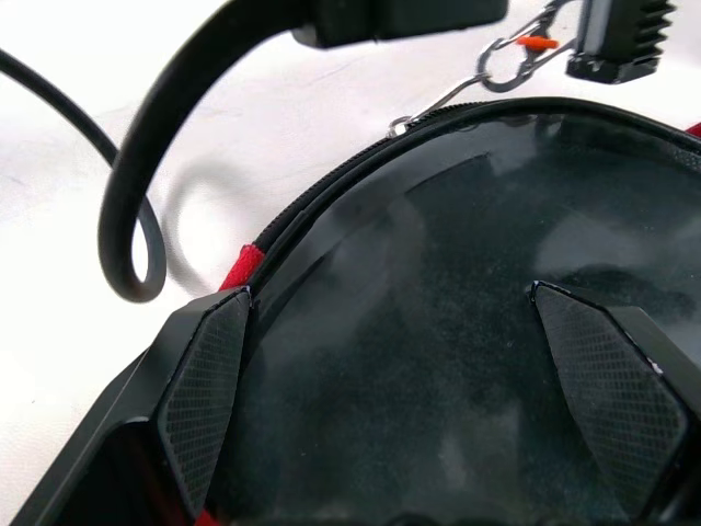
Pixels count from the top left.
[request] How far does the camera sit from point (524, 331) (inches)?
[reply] About 3.9 in
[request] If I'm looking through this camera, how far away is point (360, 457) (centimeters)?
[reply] About 8.8 cm
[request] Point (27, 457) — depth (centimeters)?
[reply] About 9.4 cm
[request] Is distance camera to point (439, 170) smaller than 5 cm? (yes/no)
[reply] No
